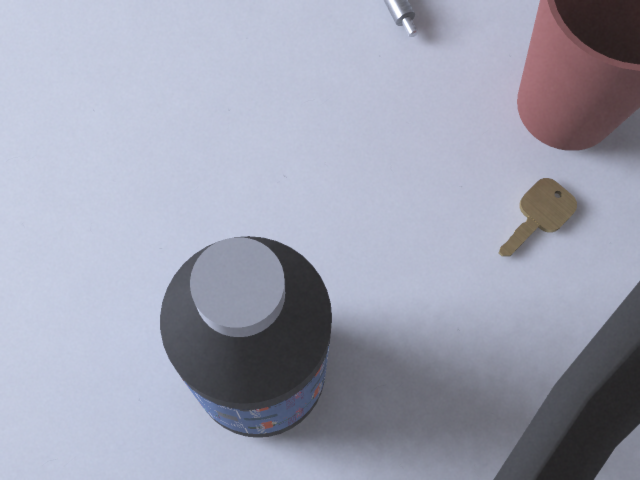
Input: how far is it the spot at pixel 69,420 to the bottle at pixel 249,333
Output: Roughly 16.7 cm
Input: What is the direct line distance between the plug at pixel 402,15 and the spot at pixel 605,370?
Output: Roughly 34.7 cm
Input: So is the spot at pixel 73,285 further from the camera than 30 cm, would you say? (yes/no)
Output: Yes
Input: Measure the spot at pixel 623,328 to the key at pixel 541,212, straight line.
Output: Roughly 28.6 cm
Input: Would the spot at pixel 220,362 be more than 10 cm from the camera in this shot? (yes/no)
Output: Yes
Input: From where this photo was taken, how far away is the plug at pixel 402,15?
Output: Roughly 46.9 cm
Input: Work out how far the bottle at pixel 249,333 is from the camera's viewpoint.
Output: Roughly 27.8 cm
Input: Work out which of the spot at pixel 623,328 and the key at pixel 541,212 is closer to the camera.
Output: The spot at pixel 623,328
